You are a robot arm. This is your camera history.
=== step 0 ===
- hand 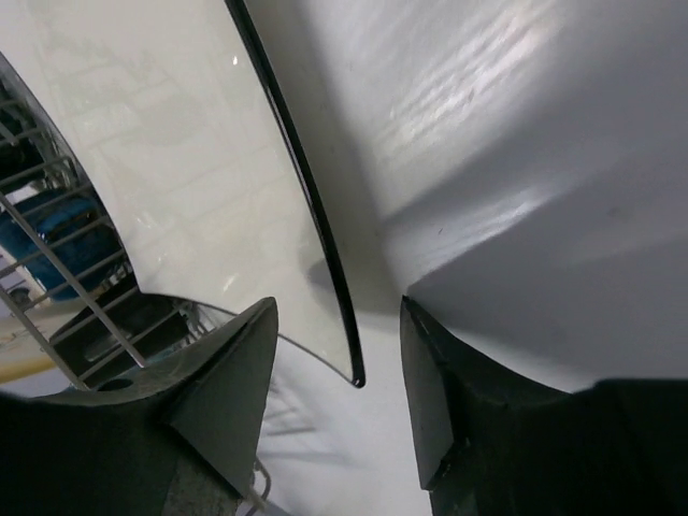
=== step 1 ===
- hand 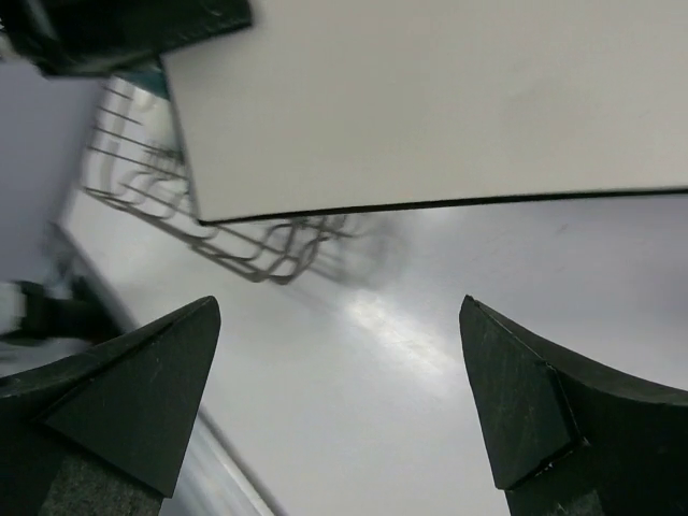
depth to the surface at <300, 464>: 43.2 centimetres
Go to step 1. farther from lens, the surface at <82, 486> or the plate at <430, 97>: The plate at <430, 97>
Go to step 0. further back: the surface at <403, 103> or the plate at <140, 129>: The plate at <140, 129>
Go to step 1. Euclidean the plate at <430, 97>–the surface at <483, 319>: 9.2 centimetres
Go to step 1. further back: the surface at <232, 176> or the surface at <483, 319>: The surface at <232, 176>
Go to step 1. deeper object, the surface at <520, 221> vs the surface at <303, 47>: The surface at <520, 221>
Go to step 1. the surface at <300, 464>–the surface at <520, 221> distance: 32.0 centimetres
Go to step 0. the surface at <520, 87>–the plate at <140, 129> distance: 18.7 centimetres
